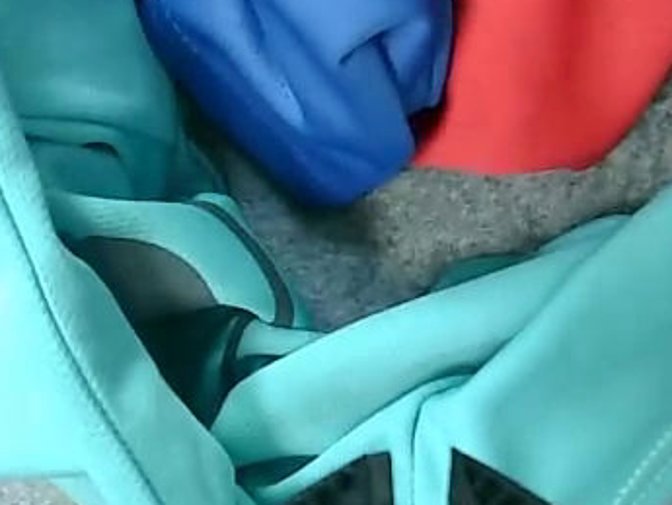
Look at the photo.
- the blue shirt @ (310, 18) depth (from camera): 15 centimetres
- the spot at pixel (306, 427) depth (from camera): 18 centimetres
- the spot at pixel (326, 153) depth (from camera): 18 centimetres
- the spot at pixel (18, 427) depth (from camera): 17 centimetres
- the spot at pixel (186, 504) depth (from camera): 16 centimetres
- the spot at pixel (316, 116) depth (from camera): 16 centimetres
